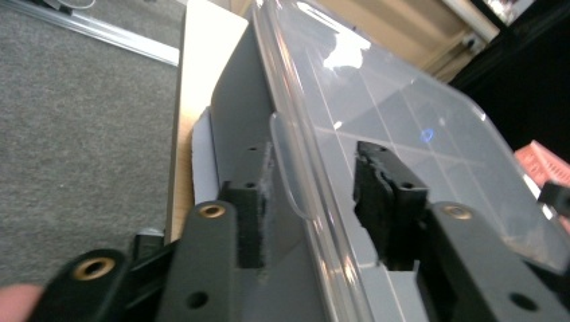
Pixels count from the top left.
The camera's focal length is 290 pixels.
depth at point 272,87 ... 4.8 in.
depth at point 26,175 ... 27.8 in.
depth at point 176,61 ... 46.4 in.
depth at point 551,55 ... 50.2 in.
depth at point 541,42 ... 50.9 in.
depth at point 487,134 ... 12.6 in.
